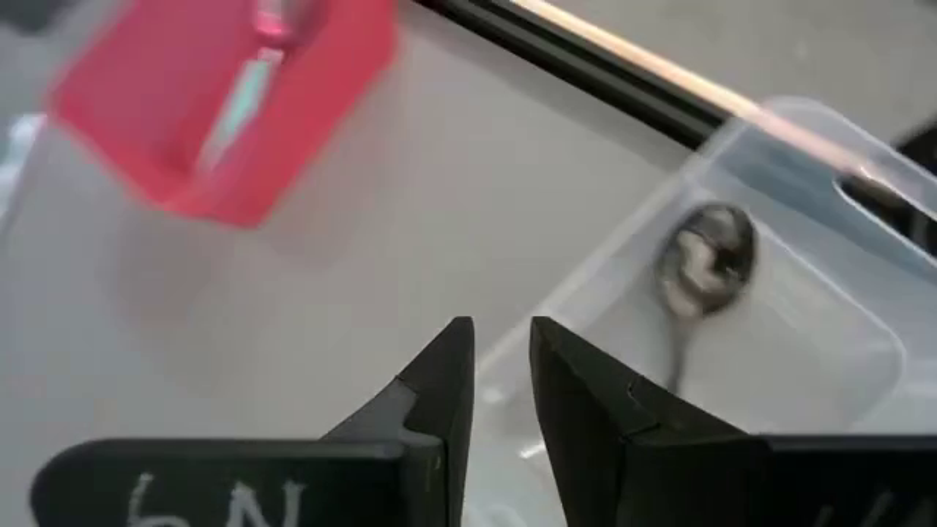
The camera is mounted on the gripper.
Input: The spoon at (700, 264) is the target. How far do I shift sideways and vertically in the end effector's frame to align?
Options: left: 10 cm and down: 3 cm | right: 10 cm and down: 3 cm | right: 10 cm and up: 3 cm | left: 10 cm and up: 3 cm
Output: right: 10 cm and down: 3 cm
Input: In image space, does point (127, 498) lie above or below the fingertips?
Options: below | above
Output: below
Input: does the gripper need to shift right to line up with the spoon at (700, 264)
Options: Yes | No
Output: Yes
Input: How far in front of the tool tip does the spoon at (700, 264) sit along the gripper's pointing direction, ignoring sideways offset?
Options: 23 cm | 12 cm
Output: 12 cm
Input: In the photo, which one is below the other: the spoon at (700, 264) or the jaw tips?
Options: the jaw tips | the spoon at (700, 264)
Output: the jaw tips
